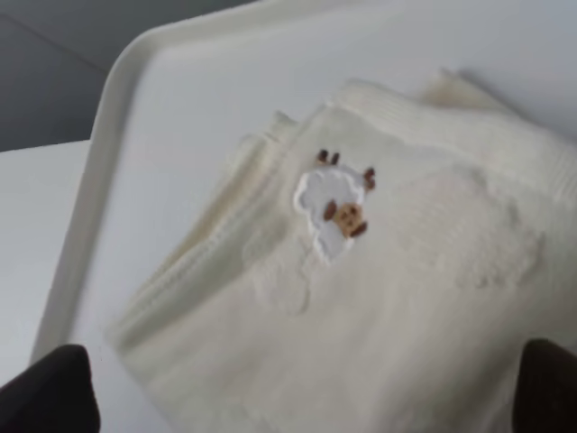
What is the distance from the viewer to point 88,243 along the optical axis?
0.304 metres

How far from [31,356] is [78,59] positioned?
0.927 ft

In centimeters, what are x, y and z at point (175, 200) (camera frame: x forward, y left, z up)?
(28.3, 5.8, 1.0)

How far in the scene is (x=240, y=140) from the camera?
0.265 meters

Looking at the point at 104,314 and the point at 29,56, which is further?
the point at 29,56

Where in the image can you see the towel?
(379,289)

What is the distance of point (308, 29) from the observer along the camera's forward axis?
258 mm

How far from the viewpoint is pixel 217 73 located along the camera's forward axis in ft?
0.959

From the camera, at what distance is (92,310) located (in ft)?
0.968

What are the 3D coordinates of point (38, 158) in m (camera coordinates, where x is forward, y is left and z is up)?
(0.383, 0.174, 0.044)

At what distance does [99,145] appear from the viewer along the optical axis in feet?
1.040

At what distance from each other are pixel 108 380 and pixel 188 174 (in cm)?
11.0

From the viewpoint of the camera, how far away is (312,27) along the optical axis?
257mm

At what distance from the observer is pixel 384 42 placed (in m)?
0.232

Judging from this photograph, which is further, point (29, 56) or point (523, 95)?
point (29, 56)

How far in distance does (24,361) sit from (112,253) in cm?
8.7

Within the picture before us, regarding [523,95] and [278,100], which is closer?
[523,95]

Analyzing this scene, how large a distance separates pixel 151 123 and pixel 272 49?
0.289 ft
